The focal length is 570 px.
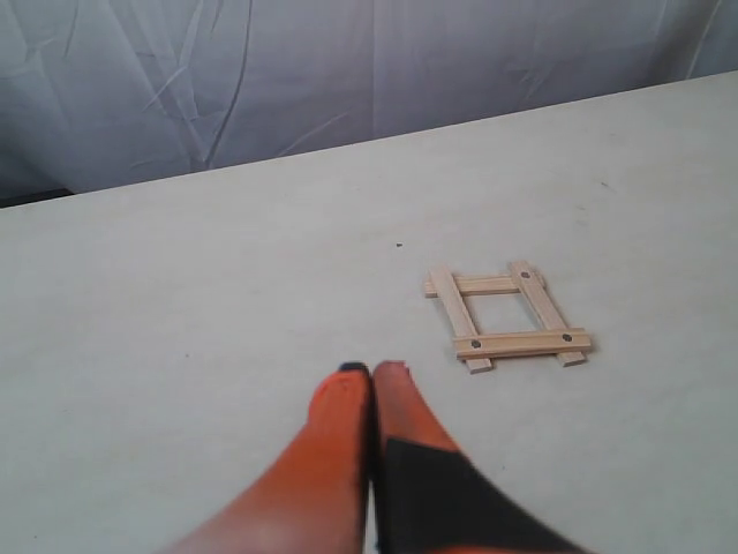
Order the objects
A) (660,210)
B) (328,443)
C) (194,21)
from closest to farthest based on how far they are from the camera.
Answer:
(328,443)
(660,210)
(194,21)

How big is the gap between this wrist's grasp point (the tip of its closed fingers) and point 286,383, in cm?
33.3

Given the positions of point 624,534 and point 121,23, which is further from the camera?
point 121,23

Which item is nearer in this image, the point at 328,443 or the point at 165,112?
the point at 328,443

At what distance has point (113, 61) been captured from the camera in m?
0.68

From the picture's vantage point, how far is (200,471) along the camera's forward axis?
0.39 meters

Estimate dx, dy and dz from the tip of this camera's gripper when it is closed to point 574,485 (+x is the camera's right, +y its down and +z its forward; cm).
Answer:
(13.8, 12.5, 26.6)

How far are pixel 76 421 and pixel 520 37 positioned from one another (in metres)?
0.76

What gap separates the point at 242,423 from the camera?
412 millimetres

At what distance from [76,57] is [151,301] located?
346 mm

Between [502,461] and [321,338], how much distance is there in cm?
16.9

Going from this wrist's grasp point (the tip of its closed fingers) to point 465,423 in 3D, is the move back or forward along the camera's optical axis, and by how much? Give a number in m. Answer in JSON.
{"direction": "forward", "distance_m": 0.298}

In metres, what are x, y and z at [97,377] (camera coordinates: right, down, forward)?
(-0.207, 0.096, 0.438)

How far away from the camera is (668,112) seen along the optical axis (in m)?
0.80

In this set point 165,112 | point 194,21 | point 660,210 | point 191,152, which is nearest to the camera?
point 660,210

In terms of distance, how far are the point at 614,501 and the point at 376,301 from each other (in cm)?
23.4

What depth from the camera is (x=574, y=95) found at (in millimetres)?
968

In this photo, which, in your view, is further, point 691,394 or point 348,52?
point 348,52

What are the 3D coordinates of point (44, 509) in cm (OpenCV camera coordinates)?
(-20.5, 16.3, 36.3)

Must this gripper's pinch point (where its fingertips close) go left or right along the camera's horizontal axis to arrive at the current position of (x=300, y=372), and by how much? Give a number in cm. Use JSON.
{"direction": "left", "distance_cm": 5.5}

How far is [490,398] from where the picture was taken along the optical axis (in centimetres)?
43.5

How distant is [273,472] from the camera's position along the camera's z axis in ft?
0.25

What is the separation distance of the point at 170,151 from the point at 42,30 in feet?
0.67

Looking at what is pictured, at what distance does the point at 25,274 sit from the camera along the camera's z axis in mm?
520

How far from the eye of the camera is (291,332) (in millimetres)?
476

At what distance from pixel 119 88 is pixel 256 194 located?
239mm

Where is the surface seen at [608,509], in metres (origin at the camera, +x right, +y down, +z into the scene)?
(0.157, 0.168, 0.374)
